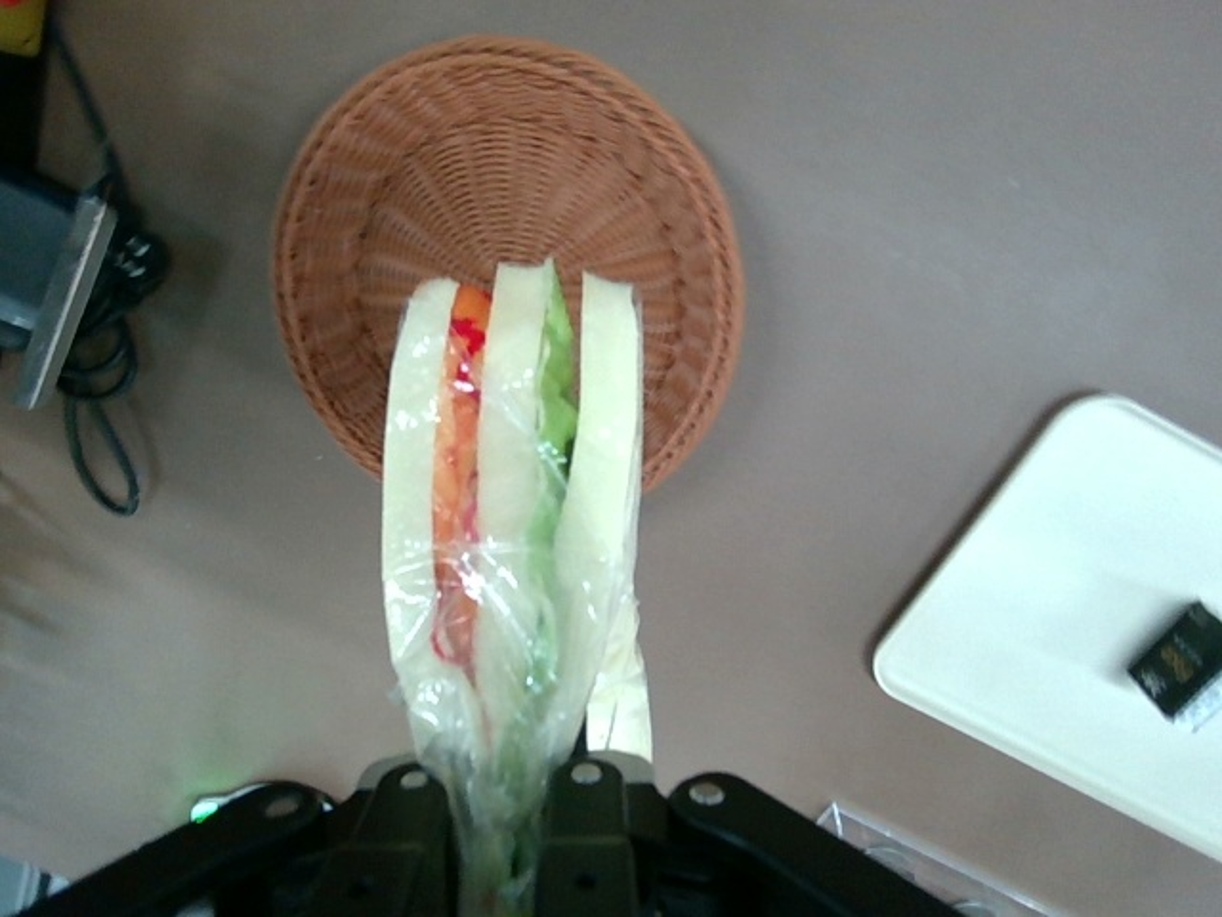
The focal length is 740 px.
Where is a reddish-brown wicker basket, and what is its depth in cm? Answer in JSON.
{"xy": [478, 153], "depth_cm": 46.1}
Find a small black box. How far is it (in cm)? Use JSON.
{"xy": [1177, 673], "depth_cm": 51.2}
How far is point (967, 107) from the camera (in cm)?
43.2
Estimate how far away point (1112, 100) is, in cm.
42.2
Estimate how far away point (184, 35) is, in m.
0.47
